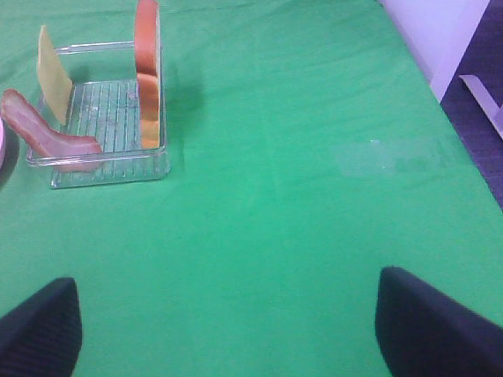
distance left right from fingers to the pink meat strip at pixel (x=22, y=116)?
left by 18.2 centimetres
Along the gripper's forward direction, how far do the fingertips have left to the pink meat strip at pixel (x=22, y=116)?
31.7 centimetres
